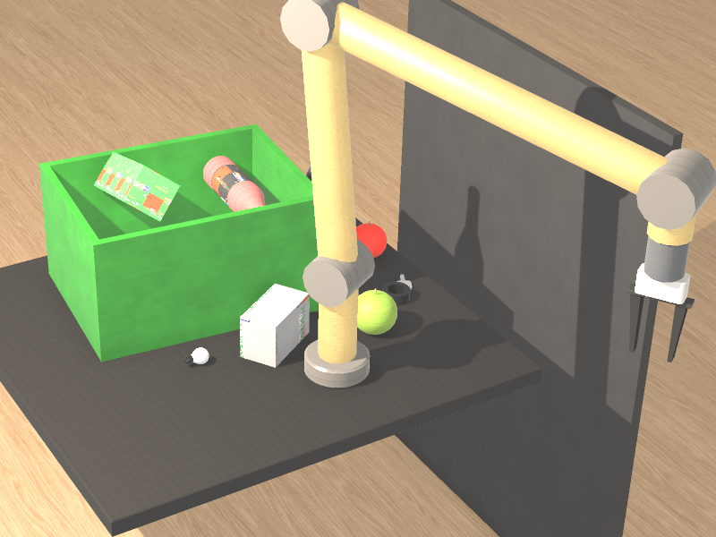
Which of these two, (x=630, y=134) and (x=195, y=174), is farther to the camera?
(x=195, y=174)

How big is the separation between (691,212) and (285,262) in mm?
800

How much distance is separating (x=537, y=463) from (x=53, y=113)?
2443 millimetres

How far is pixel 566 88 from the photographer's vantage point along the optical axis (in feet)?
8.693

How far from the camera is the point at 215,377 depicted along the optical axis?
250.3 cm

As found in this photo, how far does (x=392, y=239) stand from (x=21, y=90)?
58.73 inches

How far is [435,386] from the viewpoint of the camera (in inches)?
98.36

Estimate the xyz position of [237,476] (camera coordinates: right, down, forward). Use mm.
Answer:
(-177, 307, 2290)

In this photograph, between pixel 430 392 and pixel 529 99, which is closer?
pixel 529 99

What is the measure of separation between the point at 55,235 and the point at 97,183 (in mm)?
115

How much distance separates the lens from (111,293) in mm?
2475

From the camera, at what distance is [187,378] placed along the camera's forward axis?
2.499 meters

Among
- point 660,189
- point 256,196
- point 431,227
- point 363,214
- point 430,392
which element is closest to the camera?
point 660,189

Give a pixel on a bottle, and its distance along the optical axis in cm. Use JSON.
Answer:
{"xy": [232, 184], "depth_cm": 267.9}

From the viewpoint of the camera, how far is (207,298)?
8.410ft

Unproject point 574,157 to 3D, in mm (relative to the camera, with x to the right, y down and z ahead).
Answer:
(292, -149, 2096)

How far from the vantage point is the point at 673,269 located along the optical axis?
210.7cm

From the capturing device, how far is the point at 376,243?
280.0 centimetres

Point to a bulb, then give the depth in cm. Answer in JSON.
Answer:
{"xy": [198, 356], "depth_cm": 251.6}
